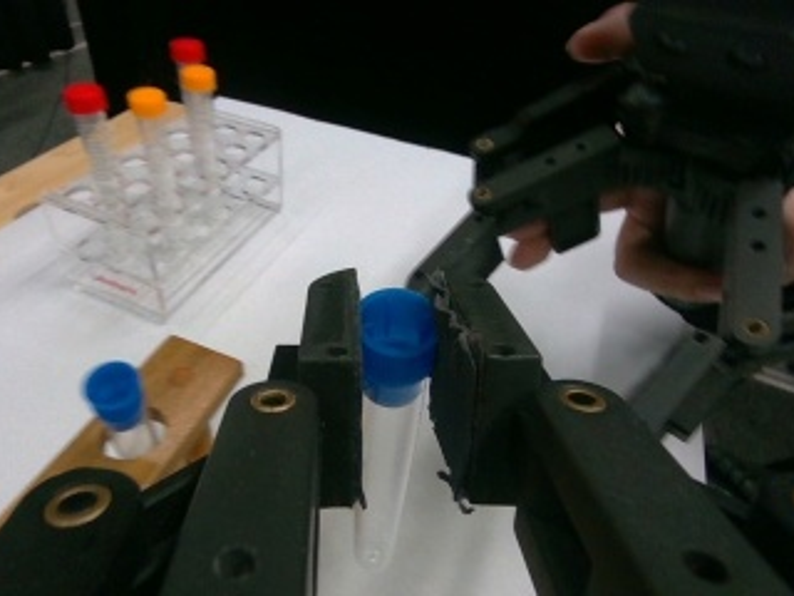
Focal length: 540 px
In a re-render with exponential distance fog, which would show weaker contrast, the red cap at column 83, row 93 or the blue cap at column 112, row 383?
the red cap
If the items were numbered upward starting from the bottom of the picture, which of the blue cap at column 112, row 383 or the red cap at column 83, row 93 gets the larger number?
the red cap
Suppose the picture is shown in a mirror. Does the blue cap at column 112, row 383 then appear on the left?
no
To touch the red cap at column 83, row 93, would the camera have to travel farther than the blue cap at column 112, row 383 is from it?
yes
